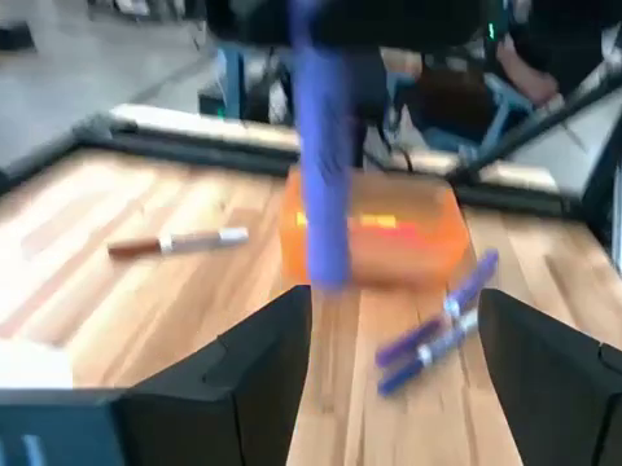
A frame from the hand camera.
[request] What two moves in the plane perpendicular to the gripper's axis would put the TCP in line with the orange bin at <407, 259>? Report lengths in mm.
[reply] Move the gripper 30 millimeters to the right and 106 millimeters down.
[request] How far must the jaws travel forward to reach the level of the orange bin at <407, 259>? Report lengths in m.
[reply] 0.285 meters.
